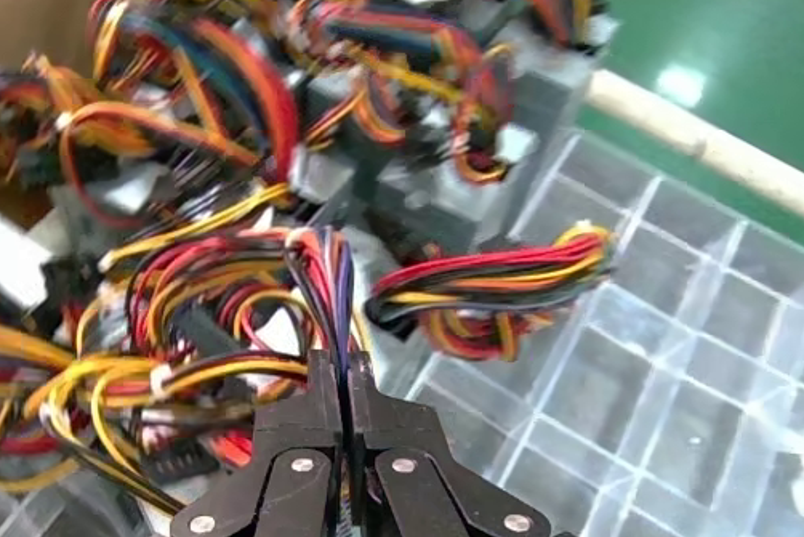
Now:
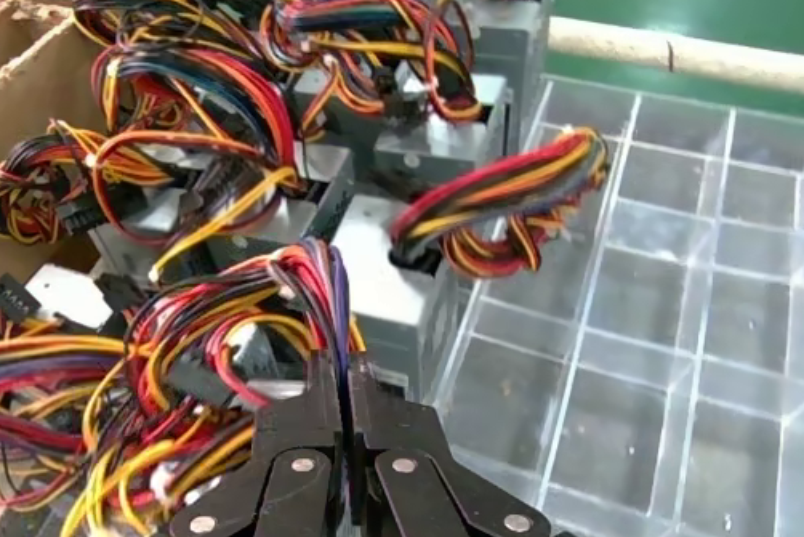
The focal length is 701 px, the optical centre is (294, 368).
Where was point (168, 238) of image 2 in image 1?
[132, 225]
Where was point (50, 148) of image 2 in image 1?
[24, 84]
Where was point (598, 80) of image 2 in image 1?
[622, 146]
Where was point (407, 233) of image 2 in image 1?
[389, 295]
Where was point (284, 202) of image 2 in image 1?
[269, 212]
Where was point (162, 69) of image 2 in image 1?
[170, 37]
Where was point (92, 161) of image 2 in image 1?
[65, 121]
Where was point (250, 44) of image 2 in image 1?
[278, 17]
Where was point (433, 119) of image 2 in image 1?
[448, 164]
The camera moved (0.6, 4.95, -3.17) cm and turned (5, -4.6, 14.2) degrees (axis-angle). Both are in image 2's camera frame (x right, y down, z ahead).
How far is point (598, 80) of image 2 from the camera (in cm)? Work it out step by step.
Same point in image 1: (622, 146)
Lens distortion: small
With the camera's turn undone = (622, 146) rotated by (-5, 4.6, -14.2) degrees = (623, 124)
Shift in y = 124 - 80 = 44 px
Pixels from centre = 124 - 368 = -244 px
Depth = (focal length * move down - pixels from centre * move ahead) / shift = (701 * 4.95 - (-244) * (-3.17)) / 44 = (3469.95 - 773.48) / 44 = 2696.47 / 44 = 61.3 cm
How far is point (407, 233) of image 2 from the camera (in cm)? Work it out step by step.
Same point in image 1: (389, 295)
Lens distortion: small
With the camera's turn undone = (389, 295) rotated by (-5, 4.6, -14.2) degrees = (432, 327)
Shift in y = 327 - 233 = 94 px
Pixels from centre = 327 - 368 = -41 px
Depth = (focal length * move down - pixels from centre * move ahead) / shift = (701 * 4.95 - (-41) * (-3.17)) / 94 = (3469.95 - 129.97) / 94 = 3339.98 / 94 = 35.5 cm
